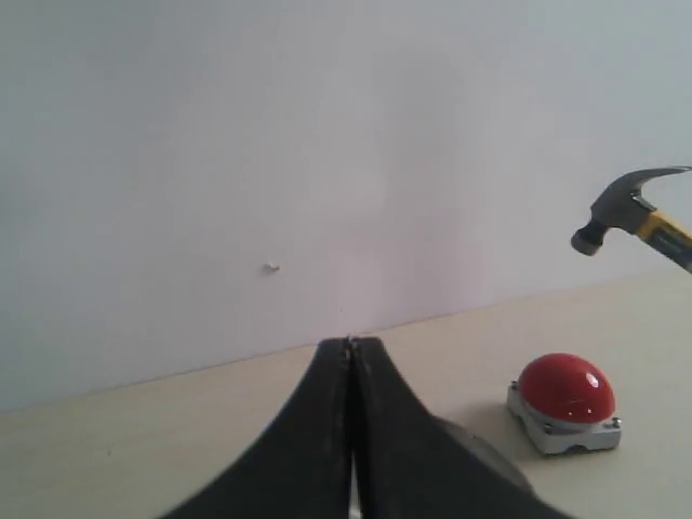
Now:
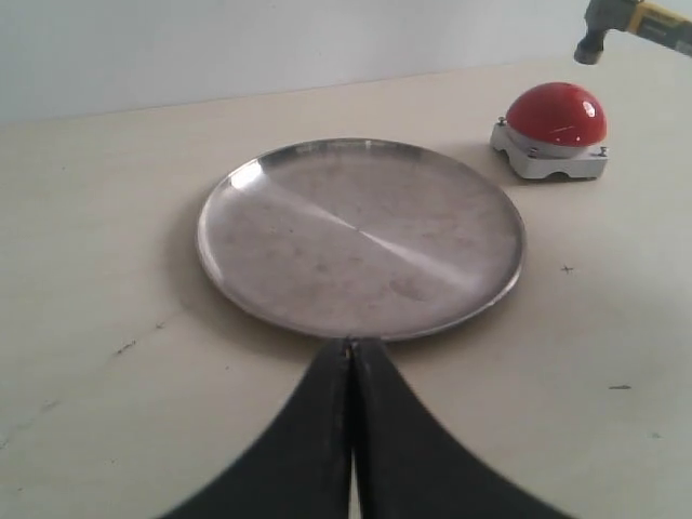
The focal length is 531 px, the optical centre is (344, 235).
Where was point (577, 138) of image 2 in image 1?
[589, 411]
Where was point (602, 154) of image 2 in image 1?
[616, 425]
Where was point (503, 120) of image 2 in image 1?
[516, 385]
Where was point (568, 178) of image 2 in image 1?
[586, 450]
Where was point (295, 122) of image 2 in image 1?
hidden
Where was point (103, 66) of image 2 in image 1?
[149, 341]
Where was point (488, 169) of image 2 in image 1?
[506, 438]
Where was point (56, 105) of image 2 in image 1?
[105, 377]
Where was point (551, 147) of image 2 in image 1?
[565, 423]
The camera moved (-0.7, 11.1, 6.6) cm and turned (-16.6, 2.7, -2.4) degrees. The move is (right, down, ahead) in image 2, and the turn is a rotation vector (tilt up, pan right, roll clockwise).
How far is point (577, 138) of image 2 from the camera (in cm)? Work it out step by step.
Same point in image 1: (589, 411)
Lens distortion: small
Corrected for the turn = (589, 411) rotated by (16.6, -2.7, 2.4) degrees = (543, 258)
Shift in y = 258 − 138 = 120 px
Pixels from centre = 258 − 235 = 23 px
Depth = (focal length × move down − pixels from centre × move ahead) ÷ shift = (531 × 11.1 − 23 × 6.6) ÷ 120 = (5894.1 − 151.8) ÷ 120 = 5742.3 ÷ 120 = 47.9 cm
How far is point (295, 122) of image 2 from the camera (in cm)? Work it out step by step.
Same point in image 1: hidden, so can't triangulate
Estimated depth ≈ 60.1 cm
